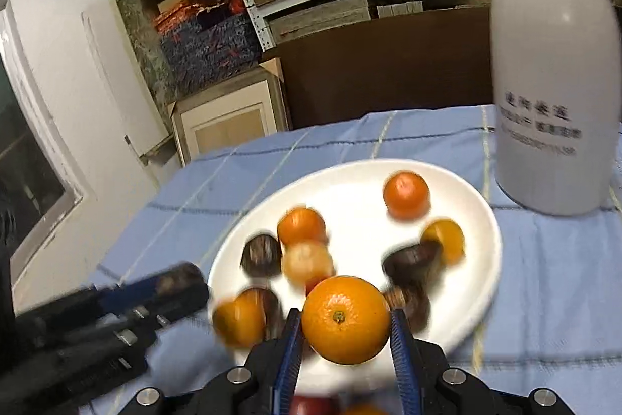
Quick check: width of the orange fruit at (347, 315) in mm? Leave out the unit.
35
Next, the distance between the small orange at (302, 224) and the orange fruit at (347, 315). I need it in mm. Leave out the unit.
170
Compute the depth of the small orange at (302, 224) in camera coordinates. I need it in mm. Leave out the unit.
275
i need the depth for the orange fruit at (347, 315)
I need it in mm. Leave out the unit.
116
